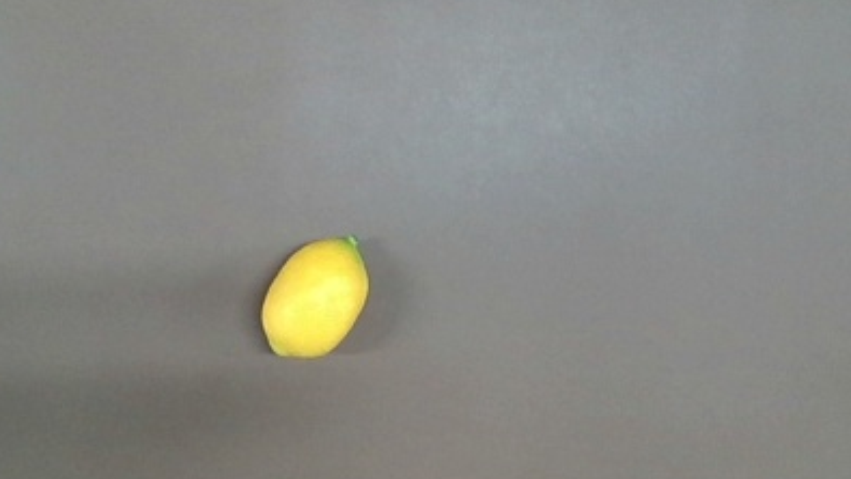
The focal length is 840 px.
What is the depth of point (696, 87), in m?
0.61
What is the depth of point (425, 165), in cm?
60.1
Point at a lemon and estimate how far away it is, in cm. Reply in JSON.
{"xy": [317, 292], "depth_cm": 54.5}
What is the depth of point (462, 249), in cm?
60.8
